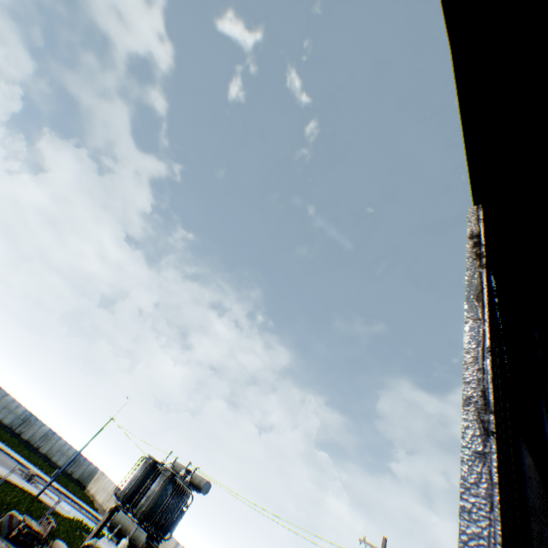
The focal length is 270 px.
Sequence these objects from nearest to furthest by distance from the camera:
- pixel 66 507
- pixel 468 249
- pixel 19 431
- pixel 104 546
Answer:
1. pixel 468 249
2. pixel 104 546
3. pixel 66 507
4. pixel 19 431

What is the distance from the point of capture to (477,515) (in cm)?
177

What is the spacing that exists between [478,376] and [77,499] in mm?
52682

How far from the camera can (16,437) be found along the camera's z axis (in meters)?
41.3

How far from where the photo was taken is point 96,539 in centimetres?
1179

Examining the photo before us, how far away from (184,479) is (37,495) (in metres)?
17.4

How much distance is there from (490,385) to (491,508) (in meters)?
0.96

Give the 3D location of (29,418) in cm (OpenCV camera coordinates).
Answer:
(-3803, 2244, 4262)

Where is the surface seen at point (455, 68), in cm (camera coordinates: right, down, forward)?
(283, -319, 426)

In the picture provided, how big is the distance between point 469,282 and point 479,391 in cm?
166

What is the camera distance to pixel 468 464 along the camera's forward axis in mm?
2010

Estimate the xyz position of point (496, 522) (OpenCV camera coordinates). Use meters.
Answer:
(1.39, 1.55, 1.71)

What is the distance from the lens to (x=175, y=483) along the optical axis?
17.3 m

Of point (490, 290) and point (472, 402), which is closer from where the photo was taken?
point (472, 402)

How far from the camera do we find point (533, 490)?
6363 mm

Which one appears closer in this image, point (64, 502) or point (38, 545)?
point (38, 545)

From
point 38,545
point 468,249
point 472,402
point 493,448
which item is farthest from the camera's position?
point 38,545

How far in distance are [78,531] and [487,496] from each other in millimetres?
35577

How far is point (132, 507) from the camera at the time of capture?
17.1m

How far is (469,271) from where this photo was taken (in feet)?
12.2

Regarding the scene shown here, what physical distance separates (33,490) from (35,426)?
23280 millimetres

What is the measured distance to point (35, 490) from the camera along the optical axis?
26.0 m

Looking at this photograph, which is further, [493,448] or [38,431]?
[38,431]
